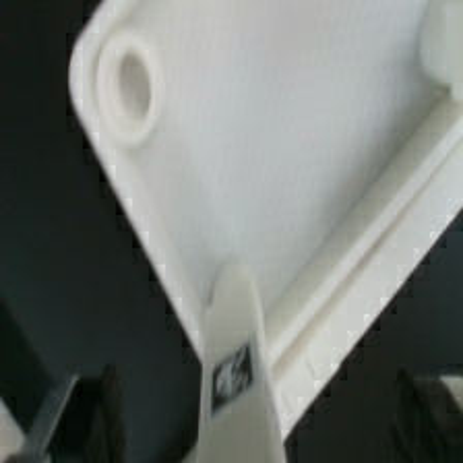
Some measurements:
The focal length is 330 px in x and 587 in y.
object width the round corner socket at (131, 83): 3.7cm
proximity winner the tagged white desk leg at (238, 422) vs the round corner socket at (131, 83): the tagged white desk leg
